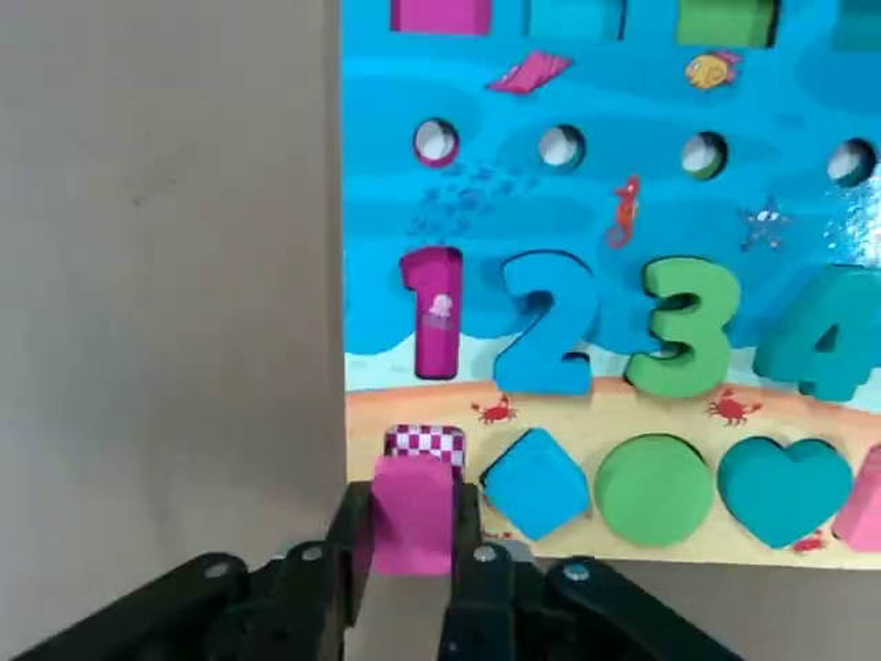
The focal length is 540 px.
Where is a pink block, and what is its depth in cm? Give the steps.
Location: (415, 495)
Edges: (412, 456), (412, 574)
Span in the image = 574 − 456 = 118 px
Physical span ≈ 3.4 cm
Distance = focal length × physical span / span in the image = 540 × 3.4 / 118 = 15.6 cm
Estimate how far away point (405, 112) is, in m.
0.139
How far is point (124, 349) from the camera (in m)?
0.163
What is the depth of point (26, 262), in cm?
15.6
